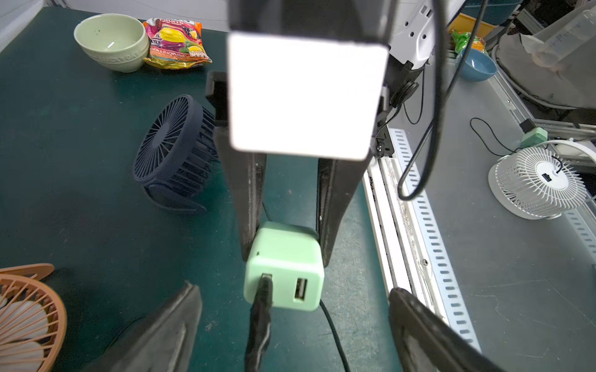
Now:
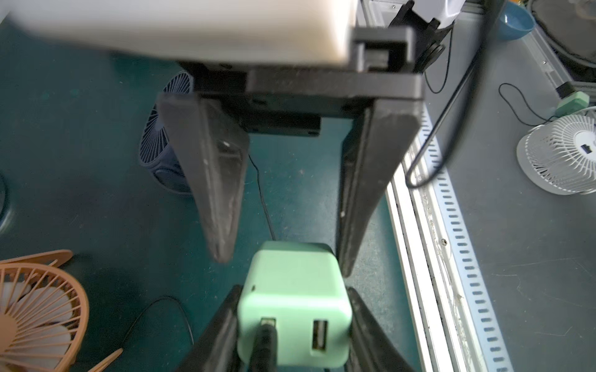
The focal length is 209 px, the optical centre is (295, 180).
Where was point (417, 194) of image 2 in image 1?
[399, 215]
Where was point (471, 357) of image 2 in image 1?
out of view
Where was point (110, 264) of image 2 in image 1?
[92, 280]
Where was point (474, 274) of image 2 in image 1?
[454, 294]
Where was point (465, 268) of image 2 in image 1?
[445, 288]
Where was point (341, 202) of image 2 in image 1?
[320, 208]
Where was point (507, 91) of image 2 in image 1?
[477, 125]
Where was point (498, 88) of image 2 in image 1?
[469, 122]
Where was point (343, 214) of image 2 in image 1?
[321, 218]
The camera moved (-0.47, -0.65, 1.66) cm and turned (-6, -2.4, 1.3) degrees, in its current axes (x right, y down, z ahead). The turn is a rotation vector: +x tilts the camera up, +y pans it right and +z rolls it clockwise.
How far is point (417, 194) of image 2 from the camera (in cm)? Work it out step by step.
In image 1: (399, 215)
Lens distortion: small
Corrected for the turn = (399, 215) rotated by (6, 2.4, -1.3) degrees = (409, 191)
Shift in x = 409 - 417 = -8 px, too small to triangulate
Estimated depth ~ 36.5 cm
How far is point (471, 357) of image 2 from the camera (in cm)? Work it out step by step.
In image 1: out of view, so can't triangulate
Estimated depth ~ 28.7 cm
